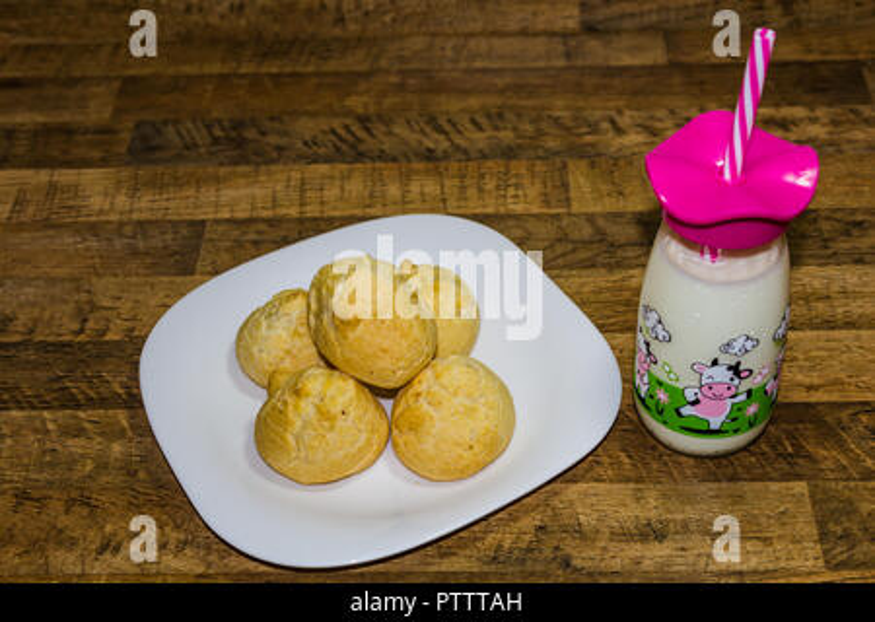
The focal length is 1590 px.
[INFO] the glass milk bottle located at <716, 286> maximum length: 14.3 cm.
[INFO] depth of the baked bread roll located at <321, 426>: 69.5 cm.
[INFO] width across the glass milk bottle located at <716, 286>: 5.9 cm.
